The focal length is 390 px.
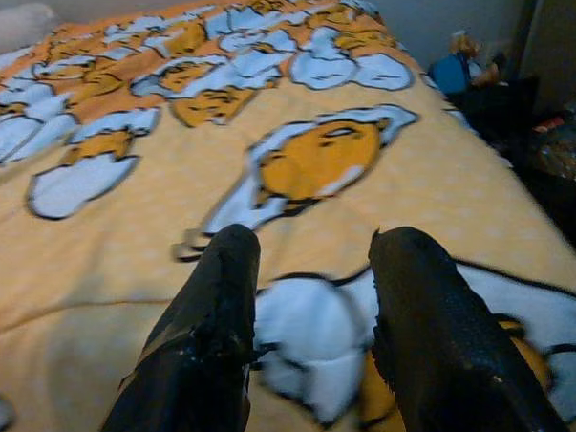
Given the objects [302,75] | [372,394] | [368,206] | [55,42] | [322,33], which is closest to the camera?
[372,394]

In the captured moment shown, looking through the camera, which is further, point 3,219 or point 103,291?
point 3,219

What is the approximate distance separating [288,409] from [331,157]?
9.23 inches

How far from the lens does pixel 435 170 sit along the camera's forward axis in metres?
0.362

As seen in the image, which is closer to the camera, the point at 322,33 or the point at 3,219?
the point at 3,219

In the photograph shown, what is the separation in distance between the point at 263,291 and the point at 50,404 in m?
0.188

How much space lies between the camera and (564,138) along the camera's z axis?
888 mm

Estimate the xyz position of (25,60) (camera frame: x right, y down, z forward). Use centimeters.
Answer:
(-68.1, -40.2, 99.7)

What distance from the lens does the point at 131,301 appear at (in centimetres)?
30.8

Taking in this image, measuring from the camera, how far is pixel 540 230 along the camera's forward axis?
0.315m

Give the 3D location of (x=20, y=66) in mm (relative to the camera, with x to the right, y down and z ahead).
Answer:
(-669, -374, 963)

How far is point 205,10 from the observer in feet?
3.648

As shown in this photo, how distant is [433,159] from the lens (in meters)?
0.376

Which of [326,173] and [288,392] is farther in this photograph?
[326,173]

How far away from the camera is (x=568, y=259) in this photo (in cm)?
30.4

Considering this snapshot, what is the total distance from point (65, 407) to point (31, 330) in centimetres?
6.6

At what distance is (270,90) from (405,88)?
18.5 cm

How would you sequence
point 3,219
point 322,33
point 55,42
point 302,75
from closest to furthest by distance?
point 3,219 < point 302,75 < point 322,33 < point 55,42

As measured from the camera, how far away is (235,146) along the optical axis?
1.457ft

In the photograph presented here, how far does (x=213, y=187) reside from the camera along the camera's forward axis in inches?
15.39

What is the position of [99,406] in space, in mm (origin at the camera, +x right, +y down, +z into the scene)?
(-145, 147, 297)

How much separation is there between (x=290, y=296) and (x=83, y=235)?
0.222m

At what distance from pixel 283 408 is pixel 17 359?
0.682 ft
